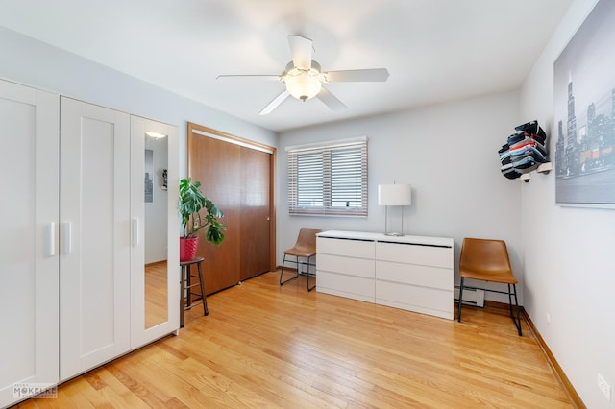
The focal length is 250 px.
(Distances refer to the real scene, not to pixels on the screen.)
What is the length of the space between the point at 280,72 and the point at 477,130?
2465 mm

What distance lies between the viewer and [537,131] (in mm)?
2047

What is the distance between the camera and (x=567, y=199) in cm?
164

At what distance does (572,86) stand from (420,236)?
7.03ft

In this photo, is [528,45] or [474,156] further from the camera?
[474,156]

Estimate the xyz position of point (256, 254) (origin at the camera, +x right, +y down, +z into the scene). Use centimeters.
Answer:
(-87, 86, 429)

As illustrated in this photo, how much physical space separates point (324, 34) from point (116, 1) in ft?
4.48

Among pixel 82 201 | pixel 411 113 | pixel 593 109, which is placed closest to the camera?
pixel 593 109

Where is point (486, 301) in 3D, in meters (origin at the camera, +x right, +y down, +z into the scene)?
(2.16, 1.18, 3.04)

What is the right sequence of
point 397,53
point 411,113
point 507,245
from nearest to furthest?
point 397,53
point 507,245
point 411,113

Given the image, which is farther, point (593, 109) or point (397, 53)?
point (397, 53)

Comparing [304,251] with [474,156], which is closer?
[474,156]

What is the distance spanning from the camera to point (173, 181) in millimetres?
2355

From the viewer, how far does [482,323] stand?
2.64m

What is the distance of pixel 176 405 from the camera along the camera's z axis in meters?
1.59

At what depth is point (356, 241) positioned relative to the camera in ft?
10.9

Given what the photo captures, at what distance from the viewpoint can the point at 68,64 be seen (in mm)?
2154

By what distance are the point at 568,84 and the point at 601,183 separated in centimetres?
76

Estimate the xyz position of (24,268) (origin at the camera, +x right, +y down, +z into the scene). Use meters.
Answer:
(-1.78, 0.40, 1.59)

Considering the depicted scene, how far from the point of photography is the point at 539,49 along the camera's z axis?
6.89ft

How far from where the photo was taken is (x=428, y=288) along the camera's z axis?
113 inches

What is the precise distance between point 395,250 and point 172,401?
252cm

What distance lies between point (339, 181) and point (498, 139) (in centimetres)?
208
